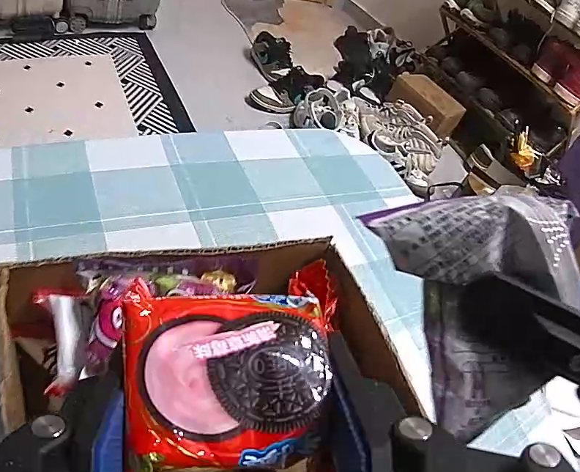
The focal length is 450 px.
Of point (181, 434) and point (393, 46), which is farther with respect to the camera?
point (393, 46)

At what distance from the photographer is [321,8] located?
8.261ft

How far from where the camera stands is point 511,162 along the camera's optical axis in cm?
131.2

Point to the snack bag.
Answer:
(477, 234)

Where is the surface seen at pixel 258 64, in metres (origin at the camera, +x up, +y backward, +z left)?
(0.656, -1.657, 0.111)

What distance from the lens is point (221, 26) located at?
1837 millimetres

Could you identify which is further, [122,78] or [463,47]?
[463,47]

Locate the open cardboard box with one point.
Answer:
(10, 353)

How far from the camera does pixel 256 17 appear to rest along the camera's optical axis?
6.713 feet

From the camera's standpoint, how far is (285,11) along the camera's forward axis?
89.06 inches

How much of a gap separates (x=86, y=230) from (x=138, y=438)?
308 mm

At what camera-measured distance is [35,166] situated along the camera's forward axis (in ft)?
1.243

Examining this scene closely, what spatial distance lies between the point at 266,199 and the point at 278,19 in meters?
1.985

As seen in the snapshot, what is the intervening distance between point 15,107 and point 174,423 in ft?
4.171

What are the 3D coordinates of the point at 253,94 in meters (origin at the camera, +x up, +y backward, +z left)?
(0.459, -1.427, 0.114)

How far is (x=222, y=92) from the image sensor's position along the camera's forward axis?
1447 millimetres

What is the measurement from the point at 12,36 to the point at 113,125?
0.651 m

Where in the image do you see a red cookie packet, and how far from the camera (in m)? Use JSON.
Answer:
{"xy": [230, 380], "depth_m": 0.093}

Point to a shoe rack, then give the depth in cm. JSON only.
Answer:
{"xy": [542, 6], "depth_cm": 137.9}

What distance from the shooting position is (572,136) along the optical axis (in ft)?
5.234

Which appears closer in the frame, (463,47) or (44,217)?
(44,217)
